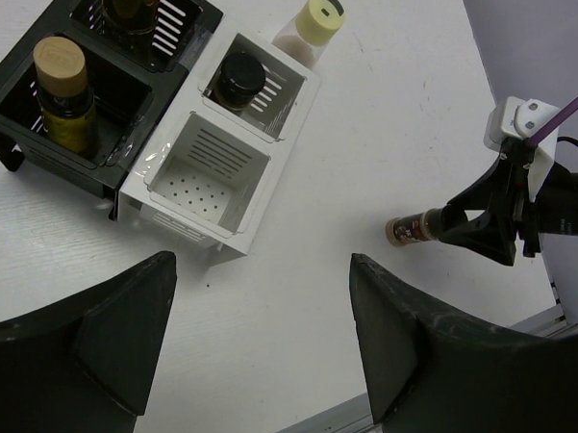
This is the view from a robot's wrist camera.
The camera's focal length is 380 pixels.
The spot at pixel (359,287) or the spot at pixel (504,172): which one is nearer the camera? the spot at pixel (359,287)
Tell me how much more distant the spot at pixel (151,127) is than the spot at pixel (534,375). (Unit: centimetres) 23.7 centimeters
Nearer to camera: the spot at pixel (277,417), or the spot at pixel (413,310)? the spot at pixel (413,310)
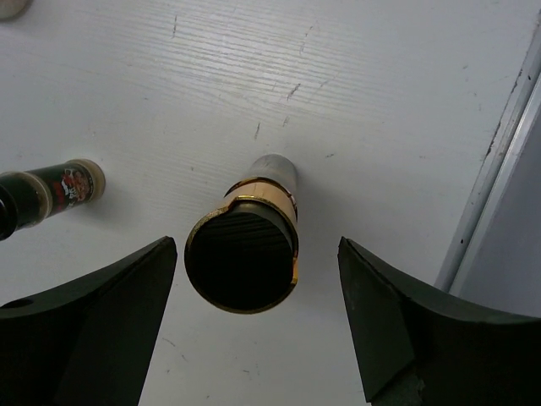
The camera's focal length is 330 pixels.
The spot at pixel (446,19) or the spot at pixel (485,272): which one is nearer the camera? the spot at pixel (446,19)
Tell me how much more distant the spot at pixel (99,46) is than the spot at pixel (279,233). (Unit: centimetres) 14.9 centimeters
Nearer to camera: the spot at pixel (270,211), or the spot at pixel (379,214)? the spot at pixel (270,211)
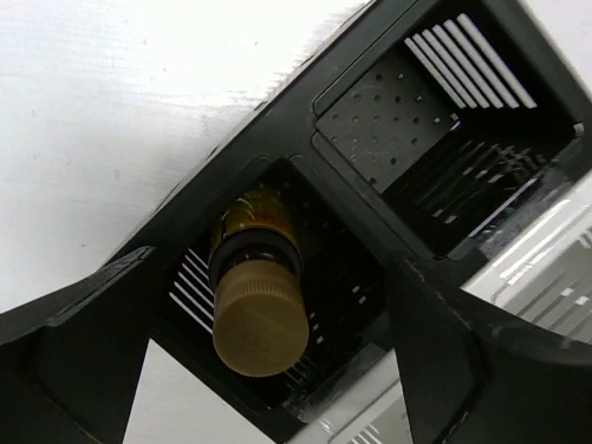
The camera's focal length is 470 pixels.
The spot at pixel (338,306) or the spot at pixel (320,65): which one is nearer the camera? the spot at pixel (320,65)
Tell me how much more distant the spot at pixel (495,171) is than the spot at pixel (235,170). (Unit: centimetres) 3.6 centimeters
